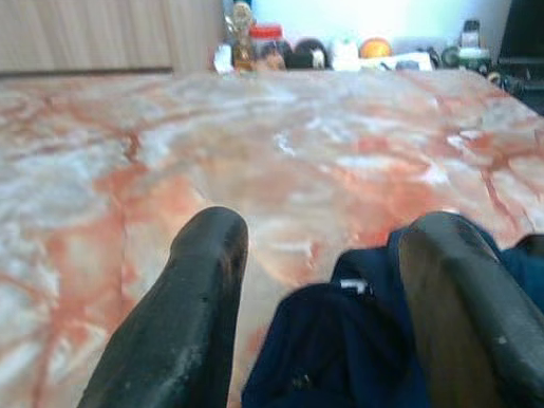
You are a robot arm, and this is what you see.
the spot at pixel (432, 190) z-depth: 38.4 cm
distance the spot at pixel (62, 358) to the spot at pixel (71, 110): 48.3 cm
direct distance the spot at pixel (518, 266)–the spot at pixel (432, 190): 22.9 cm
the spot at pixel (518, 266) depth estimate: 16.3 cm
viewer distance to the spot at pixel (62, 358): 24.5 cm
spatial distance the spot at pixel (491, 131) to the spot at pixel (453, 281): 50.0 cm
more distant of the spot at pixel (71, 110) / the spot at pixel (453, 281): the spot at pixel (71, 110)
